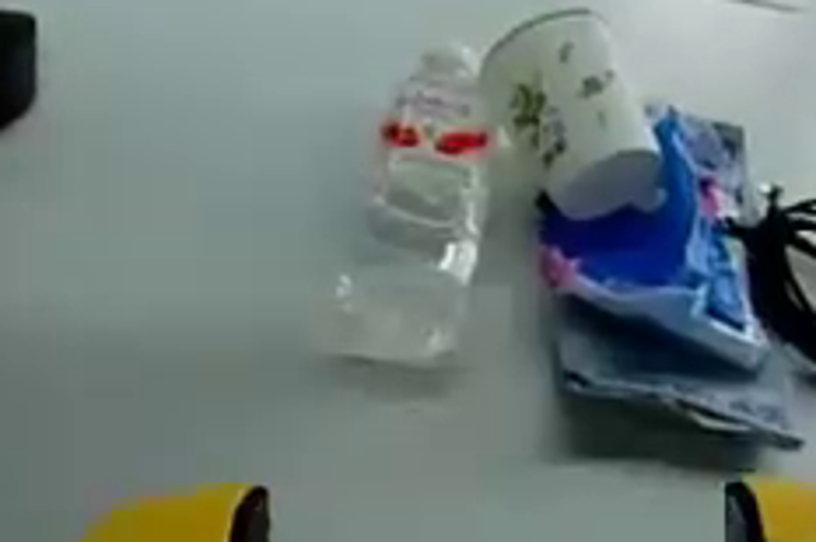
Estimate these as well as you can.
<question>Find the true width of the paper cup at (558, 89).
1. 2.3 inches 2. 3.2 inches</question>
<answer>1. 2.3 inches</answer>
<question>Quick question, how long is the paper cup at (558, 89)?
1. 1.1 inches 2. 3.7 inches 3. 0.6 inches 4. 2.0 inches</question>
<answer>2. 3.7 inches</answer>
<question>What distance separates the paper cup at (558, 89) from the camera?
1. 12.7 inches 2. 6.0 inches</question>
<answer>1. 12.7 inches</answer>
